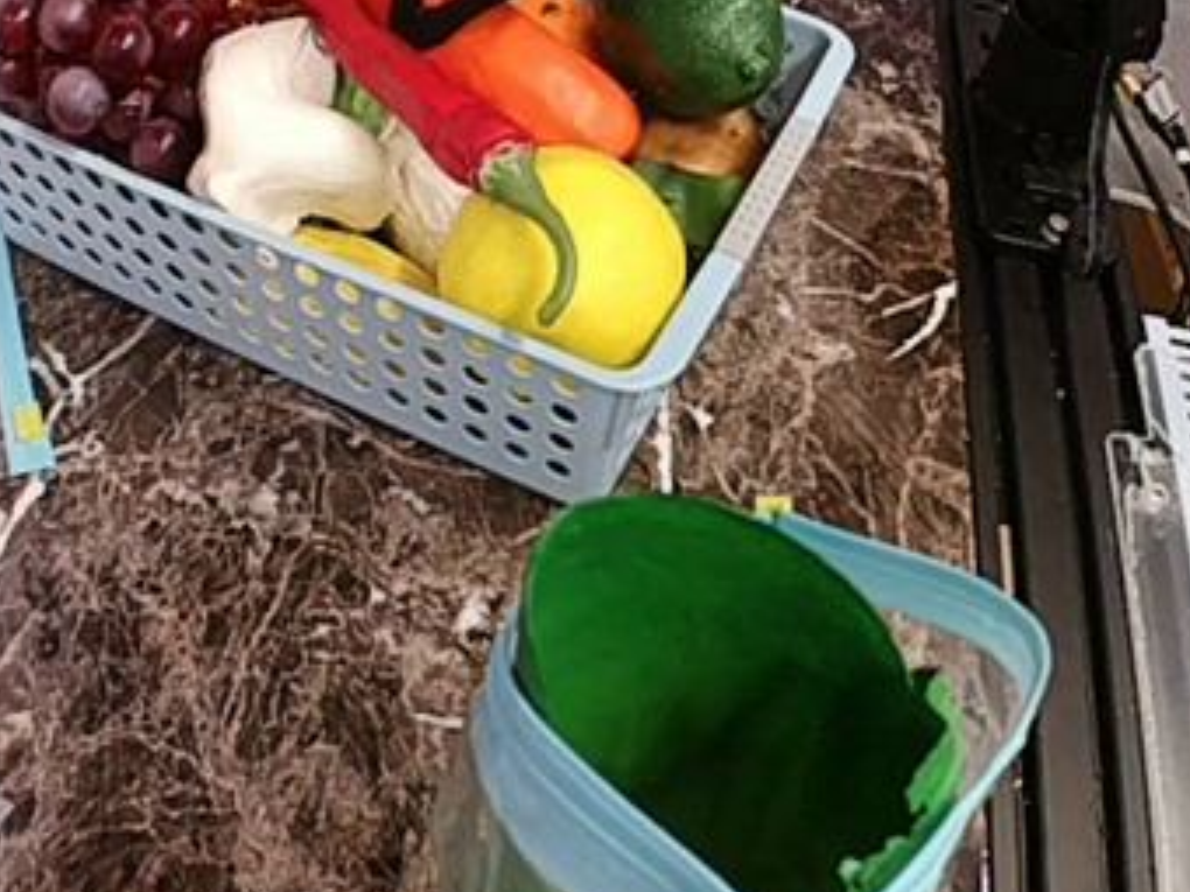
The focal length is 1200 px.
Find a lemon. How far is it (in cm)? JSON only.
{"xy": [498, 264], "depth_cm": 33.4}
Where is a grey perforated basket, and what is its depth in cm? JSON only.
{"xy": [498, 400], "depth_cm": 35.9}
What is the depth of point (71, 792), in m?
0.30
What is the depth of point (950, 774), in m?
0.12
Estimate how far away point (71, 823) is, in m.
0.29
